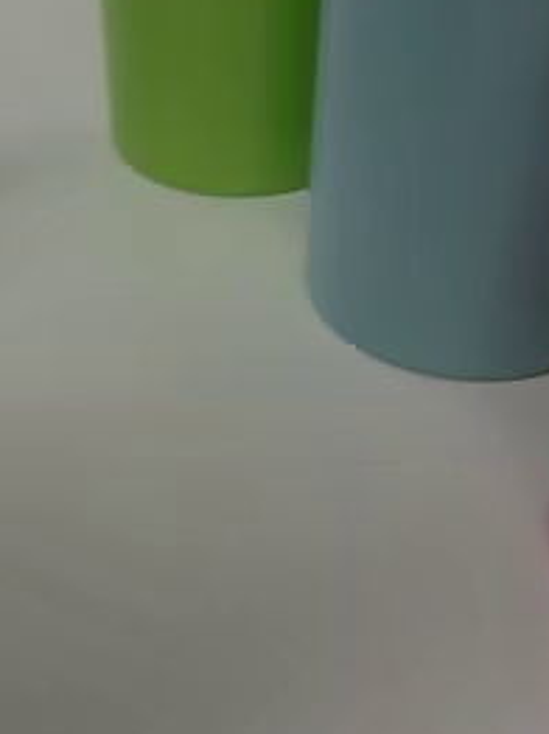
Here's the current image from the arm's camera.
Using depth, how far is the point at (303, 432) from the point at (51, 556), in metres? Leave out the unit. 0.123
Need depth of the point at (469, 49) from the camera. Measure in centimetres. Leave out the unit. 41.7
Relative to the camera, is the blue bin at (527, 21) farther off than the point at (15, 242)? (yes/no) no
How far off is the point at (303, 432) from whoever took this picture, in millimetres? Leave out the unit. 478
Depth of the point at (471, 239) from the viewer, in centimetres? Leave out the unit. 46.4
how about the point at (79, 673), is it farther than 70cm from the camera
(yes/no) no
